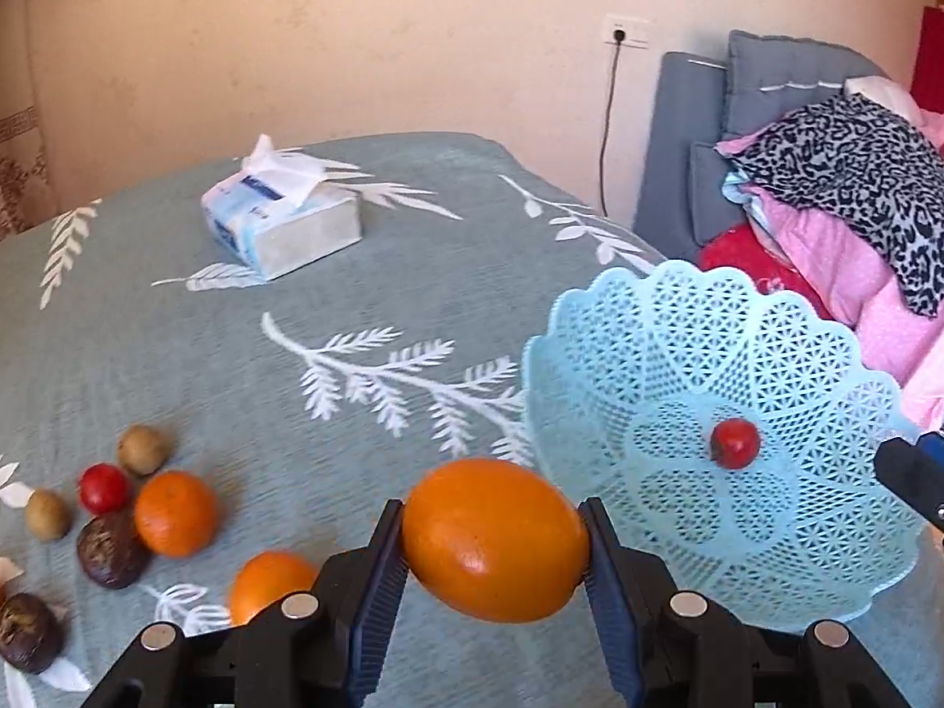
- How far from the camera would you say the dark brown wrinkled round fruit seen at (114, 556) is (cm)?
- It's 15.9 cm away.
- How far from the camera would you say the red fruit seen at (736, 440) is (cm)?
- It's 22.5 cm away.
- How far from the camera would you say the orange fruit seen at (491, 538) is (cm)?
- It's 9.6 cm away.
- Before the grasp: does the orange fruit seen at (491, 538) fit within a 2 cm grip aperture? Write 1 for yes and 0 for no.
- 0
